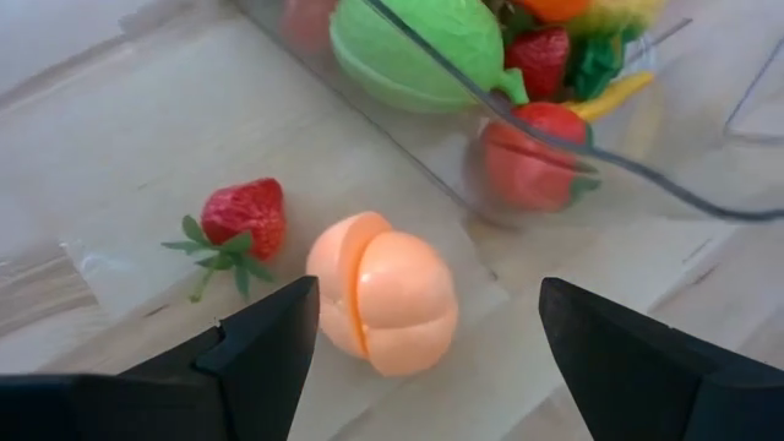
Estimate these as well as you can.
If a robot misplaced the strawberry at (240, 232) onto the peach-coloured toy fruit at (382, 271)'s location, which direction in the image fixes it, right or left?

left

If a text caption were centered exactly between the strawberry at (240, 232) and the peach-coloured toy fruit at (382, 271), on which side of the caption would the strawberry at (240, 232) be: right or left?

left

